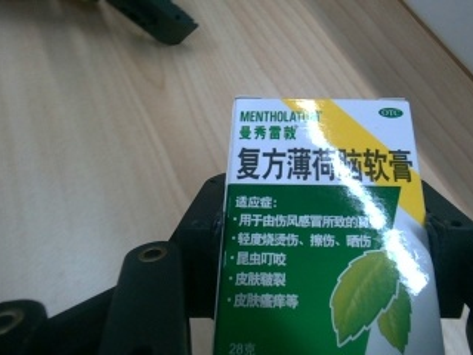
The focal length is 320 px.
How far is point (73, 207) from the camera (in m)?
0.150
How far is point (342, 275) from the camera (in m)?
0.065
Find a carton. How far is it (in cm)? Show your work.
Pixel: (328, 289)
Edge pixels: (225, 226), (423, 226)
Size in the image = 423 - 225 = 198 px
Real size: about 4.2 cm
Distance = focal length * real size / size in the image = 320 * 4.2 / 198 = 6.8 cm
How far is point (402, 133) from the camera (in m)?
0.074
